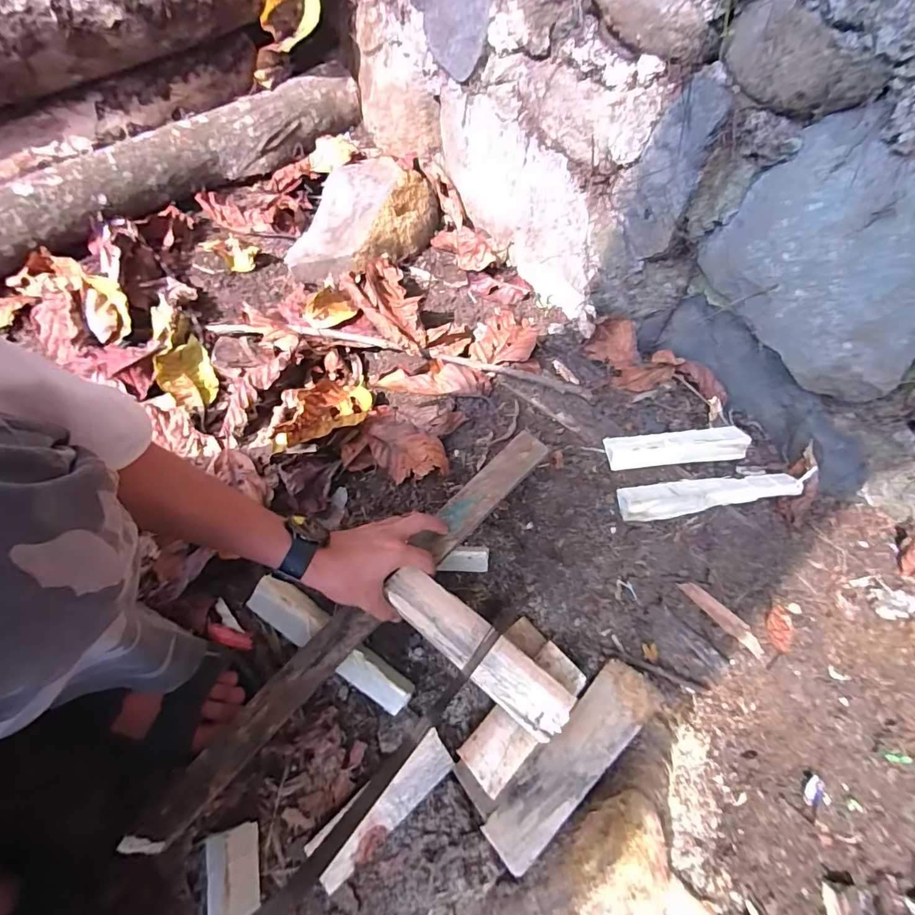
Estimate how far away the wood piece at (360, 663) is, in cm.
52.4
